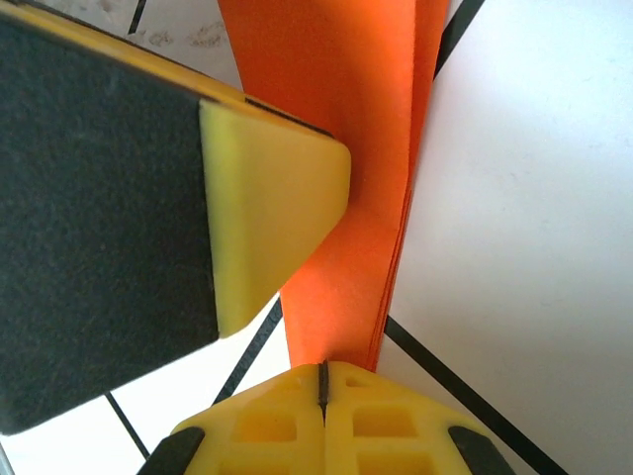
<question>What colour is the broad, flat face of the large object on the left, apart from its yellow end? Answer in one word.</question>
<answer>Black</answer>
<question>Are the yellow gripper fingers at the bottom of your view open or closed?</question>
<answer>Your gripper fingers look closed, with their tips together.</answer>
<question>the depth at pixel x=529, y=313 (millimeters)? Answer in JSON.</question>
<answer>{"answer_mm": 73}</answer>
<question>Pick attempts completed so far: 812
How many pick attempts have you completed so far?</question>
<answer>812 pick attempts</answer>
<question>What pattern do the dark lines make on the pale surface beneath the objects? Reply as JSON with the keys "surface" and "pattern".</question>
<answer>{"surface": "pale floor or tabletop", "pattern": "tile-like grid of dark lines"}</answer>
